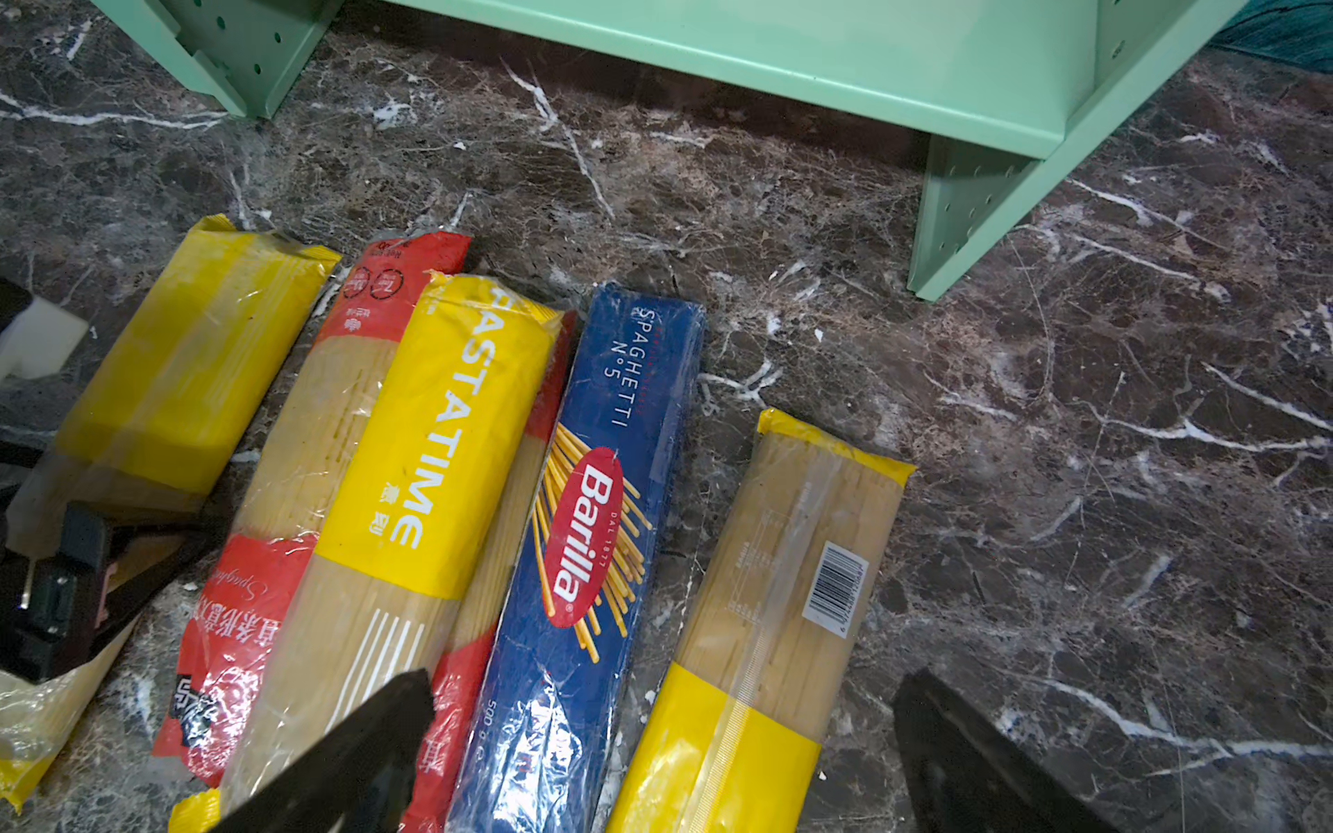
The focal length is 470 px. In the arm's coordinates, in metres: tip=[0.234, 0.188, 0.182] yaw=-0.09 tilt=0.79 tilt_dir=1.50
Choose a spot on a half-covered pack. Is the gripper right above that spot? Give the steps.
Half-covered pack: at (515, 518)
Spot straight below the gripper: (665, 634)
Error right in the image ≈ -0.078 m
Error up in the image ≈ 0.055 m
Image right, in the arm's axes = (cos(yaw), sin(yaw)) = (cos(-0.09), sin(-0.09)) = (0.996, -0.090)
Image up, in the arm's axes = (-sin(yaw), cos(yaw)) = (0.090, 0.996)
Move = error right × image right + error up × image up = -0.078 × (0.996, -0.090) + 0.055 × (0.090, 0.996) = (-0.073, 0.062) m
New position = tip + move = (0.234, 0.188) + (-0.073, 0.062) = (0.161, 0.250) m
Length of the move = √((-0.073)² + 0.062²) = 0.096 m
Lined up (within 0.02 m)? 0.096 ≥ 0.02, so no
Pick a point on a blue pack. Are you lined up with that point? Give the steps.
Blue pack: at (577, 539)
Spot straight below the gripper: (665, 634)
Error right in the image ≈ -0.042 m
Error up in the image ≈ 0.043 m
Image right, in the arm's axes = (cos(yaw), sin(yaw)) = (cos(-0.09), sin(-0.09)) = (0.996, -0.090)
Image up, in the arm's axes = (-sin(yaw), cos(yaw)) = (0.090, 0.996)
Move = error right × image right + error up × image up = -0.042 × (0.996, -0.090) + 0.043 × (0.090, 0.996) = (-0.038, 0.047) m
New position = tip + move = (0.234, 0.188) + (-0.038, 0.047) = (0.196, 0.235) m
Length of the move = √((-0.038)² + 0.047²) = 0.060 m
Lined up (within 0.02 m)? 0.060 ≥ 0.02, so no
